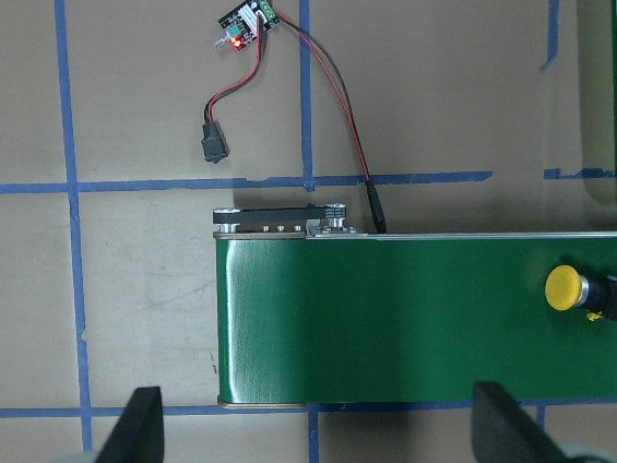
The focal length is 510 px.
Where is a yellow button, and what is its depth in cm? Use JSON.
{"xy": [562, 285], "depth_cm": 43.5}
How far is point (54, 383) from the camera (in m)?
0.534
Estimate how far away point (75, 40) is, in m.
0.499
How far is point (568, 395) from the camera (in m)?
0.454
